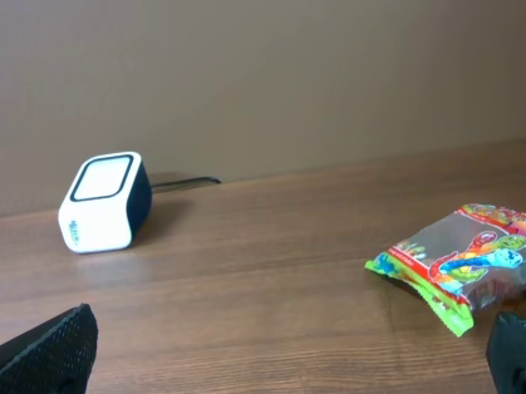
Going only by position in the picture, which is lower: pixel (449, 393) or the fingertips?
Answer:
pixel (449, 393)
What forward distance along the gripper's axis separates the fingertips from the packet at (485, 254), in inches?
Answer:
7 inches
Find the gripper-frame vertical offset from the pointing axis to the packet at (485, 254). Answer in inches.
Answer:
4 inches down
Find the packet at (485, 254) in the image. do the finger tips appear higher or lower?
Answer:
lower
